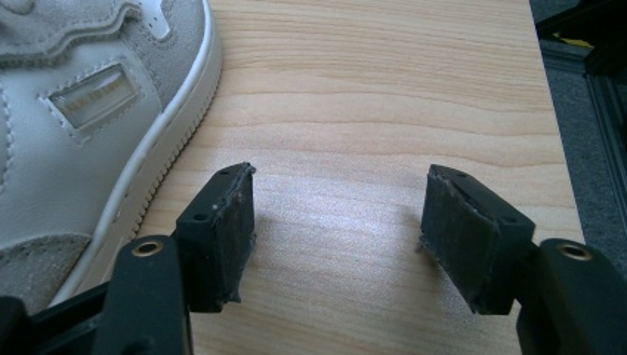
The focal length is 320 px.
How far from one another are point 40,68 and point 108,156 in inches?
1.01

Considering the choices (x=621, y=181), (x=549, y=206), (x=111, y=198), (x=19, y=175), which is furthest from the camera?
(x=621, y=181)

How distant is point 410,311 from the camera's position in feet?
0.32

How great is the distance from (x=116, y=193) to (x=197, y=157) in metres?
0.03

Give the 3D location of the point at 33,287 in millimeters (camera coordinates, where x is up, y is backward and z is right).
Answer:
(-25, -73, -64)

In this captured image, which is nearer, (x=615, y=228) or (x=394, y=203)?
(x=394, y=203)

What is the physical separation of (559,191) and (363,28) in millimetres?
111

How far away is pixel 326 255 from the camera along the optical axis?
10.5 centimetres

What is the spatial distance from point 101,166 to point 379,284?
8.8 cm

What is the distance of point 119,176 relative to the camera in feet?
0.31

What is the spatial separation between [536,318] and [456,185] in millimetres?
32

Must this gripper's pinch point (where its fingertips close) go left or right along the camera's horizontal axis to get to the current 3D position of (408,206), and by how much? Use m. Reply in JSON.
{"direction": "right", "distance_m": 0.025}

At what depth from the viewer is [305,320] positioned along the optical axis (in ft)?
0.31

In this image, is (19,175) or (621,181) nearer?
(19,175)

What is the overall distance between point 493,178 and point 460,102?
0.120 feet

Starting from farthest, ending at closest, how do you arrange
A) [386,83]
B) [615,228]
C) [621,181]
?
[621,181], [615,228], [386,83]

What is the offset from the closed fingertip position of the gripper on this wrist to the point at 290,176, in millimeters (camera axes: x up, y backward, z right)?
(7, -6, -17)

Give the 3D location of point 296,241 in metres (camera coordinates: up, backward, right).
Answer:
(-0.021, -0.107, -0.005)

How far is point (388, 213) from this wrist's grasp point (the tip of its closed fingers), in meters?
0.02

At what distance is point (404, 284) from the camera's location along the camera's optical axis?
3.97 inches

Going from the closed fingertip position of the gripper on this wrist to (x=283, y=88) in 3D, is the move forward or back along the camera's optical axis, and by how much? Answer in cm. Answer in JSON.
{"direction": "forward", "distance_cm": 2.7}

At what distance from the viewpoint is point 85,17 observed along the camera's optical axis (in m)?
0.09

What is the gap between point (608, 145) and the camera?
0.85 m

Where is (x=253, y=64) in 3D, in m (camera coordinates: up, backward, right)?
(0.051, -0.146, -0.027)

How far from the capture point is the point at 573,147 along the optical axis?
851 mm

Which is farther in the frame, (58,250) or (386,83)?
(386,83)

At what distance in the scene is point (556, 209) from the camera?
0.11 metres
